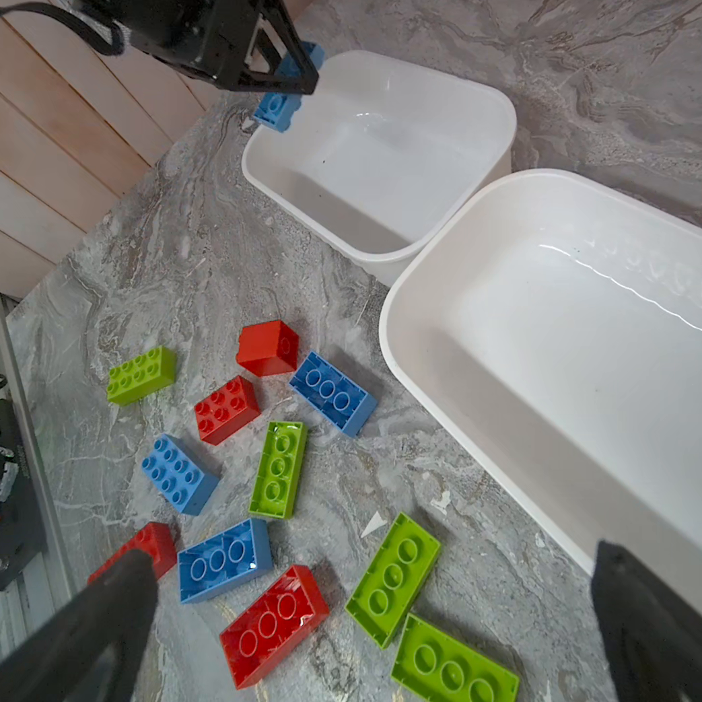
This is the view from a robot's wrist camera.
[INFO] Tool tip up/down in camera frame to the green brick at (x=444, y=671): down
[INFO] gripper tip distance to the lime green lego at (x=287, y=435): 266 mm
[INFO] the green brick at (x=444, y=671) ahead of fingertips along the gripper's pointing direction: 78 mm
[INFO] the long red lego at (x=291, y=610) observed depth: 287 mm
[INFO] planar TCP move to the long red lego at (x=291, y=610): left by 56 mm and down by 195 mm
